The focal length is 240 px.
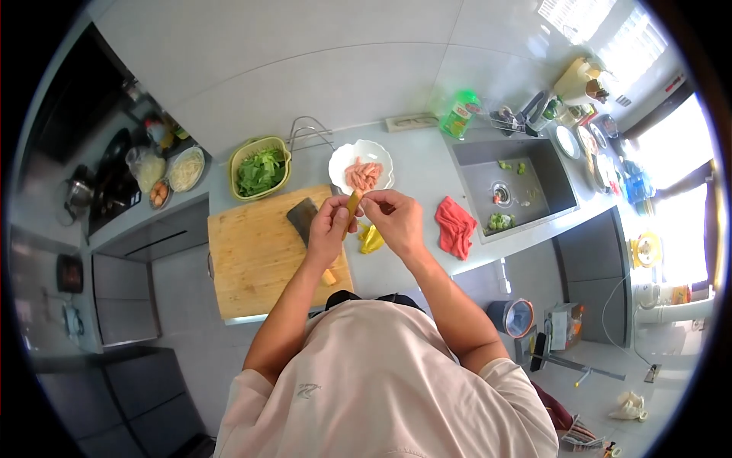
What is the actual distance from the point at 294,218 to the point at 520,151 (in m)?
1.131

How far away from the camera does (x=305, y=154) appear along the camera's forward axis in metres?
0.751

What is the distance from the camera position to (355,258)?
2.230ft

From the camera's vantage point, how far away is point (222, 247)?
655mm

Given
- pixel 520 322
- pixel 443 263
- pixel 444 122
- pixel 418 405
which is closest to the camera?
pixel 418 405

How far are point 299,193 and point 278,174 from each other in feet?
0.305

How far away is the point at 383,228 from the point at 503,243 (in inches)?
22.62

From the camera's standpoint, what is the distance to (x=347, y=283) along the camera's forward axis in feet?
2.129

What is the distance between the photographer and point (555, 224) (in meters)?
0.751

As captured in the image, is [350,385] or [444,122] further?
[444,122]

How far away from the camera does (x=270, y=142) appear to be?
0.695m

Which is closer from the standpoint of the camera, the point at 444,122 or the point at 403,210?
the point at 403,210

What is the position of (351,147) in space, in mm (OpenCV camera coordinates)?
(-41, -273, 732)

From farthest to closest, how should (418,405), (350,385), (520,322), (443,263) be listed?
(520,322)
(443,263)
(350,385)
(418,405)

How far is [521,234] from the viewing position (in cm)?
71.5

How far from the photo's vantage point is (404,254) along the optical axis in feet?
1.184

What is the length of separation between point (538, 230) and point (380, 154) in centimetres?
66.7

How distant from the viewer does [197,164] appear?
70.2cm

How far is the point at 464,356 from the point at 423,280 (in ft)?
0.585

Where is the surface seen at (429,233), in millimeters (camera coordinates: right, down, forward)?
(202, 8, 711)

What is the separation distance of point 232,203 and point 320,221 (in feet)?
1.826

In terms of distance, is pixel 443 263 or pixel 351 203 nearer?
pixel 351 203

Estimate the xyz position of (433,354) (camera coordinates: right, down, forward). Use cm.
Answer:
(11.0, 19.6, 32.6)
